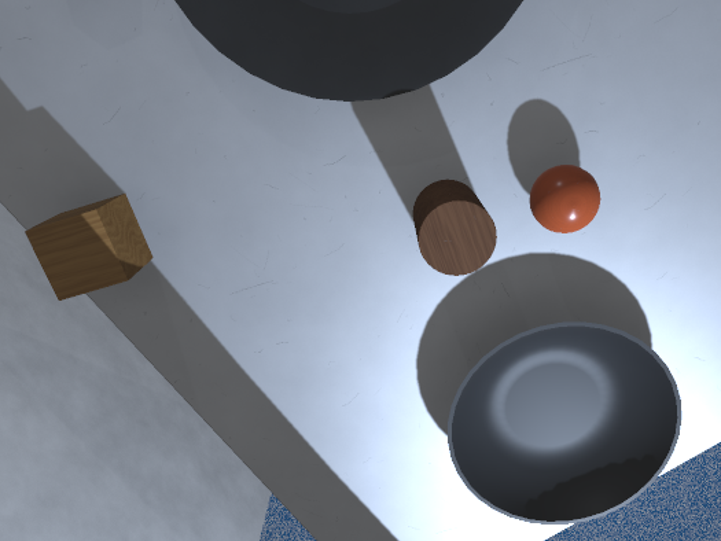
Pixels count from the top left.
depth of the cylinder at pixel (453, 228)
No need to be exact. -> About 37 centimetres
checking depth order, the block at pixel (91, 247) or the bowl at pixel (565, 423) nearer the camera? -> The block
Relative to the camera, is pixel (335, 279) nearer than the ball at pixel (565, 198)? Write 1 for yes and 0 for no. -> 0
